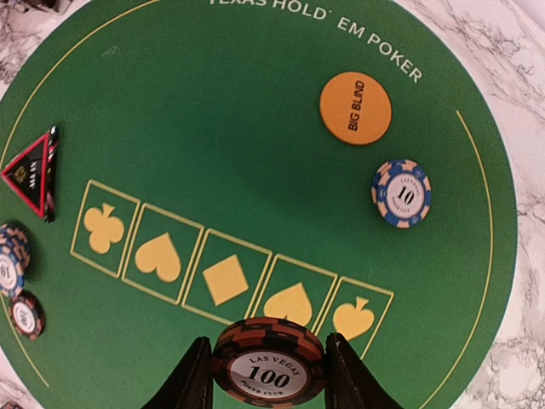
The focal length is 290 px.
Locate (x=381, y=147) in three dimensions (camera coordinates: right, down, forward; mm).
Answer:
(76, -36, 180)

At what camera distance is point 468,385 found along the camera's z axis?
0.630ft

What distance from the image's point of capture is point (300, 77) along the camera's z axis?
0.178 meters

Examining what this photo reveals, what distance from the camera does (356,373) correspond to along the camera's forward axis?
67 millimetres

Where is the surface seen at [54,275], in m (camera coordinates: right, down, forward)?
(-0.160, 0.055, 0.177)

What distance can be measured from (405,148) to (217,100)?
5.05 inches

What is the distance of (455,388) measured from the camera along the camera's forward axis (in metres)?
0.190

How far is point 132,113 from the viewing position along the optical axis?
0.575ft

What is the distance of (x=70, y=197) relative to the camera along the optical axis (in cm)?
17.6

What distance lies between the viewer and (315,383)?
7.0 centimetres

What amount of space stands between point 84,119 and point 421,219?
0.246 m

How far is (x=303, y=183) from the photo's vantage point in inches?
7.07

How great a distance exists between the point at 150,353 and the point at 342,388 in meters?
0.167

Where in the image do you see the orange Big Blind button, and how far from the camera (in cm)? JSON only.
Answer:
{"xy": [355, 107], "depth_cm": 17.6}

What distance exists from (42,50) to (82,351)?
24.7 cm
